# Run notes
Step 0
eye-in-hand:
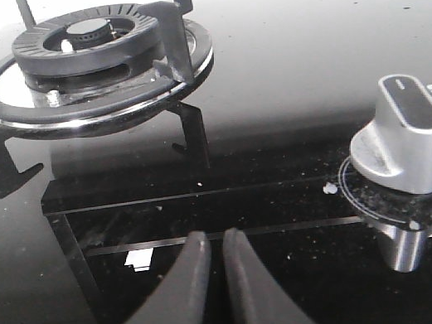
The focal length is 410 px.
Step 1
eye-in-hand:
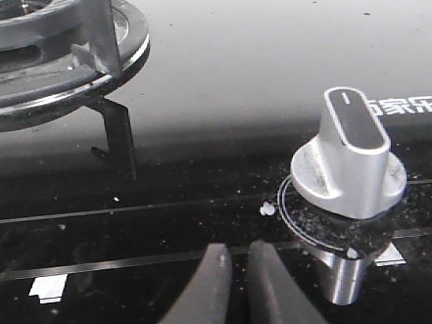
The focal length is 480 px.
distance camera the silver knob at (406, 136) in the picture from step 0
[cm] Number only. 14.8
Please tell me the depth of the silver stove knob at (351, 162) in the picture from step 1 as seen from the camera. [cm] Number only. 15.7
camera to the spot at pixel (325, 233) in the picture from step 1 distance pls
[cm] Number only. 18.0
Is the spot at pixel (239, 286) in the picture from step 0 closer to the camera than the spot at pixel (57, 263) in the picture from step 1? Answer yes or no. Yes
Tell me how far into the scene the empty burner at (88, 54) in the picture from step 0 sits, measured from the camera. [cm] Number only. 27.8
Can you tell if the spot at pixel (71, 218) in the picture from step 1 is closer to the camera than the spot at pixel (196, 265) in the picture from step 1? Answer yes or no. No
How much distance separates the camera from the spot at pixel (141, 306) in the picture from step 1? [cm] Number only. 16.2
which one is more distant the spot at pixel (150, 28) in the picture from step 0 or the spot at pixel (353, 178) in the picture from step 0 spot at pixel (150, 28) in the picture from step 0
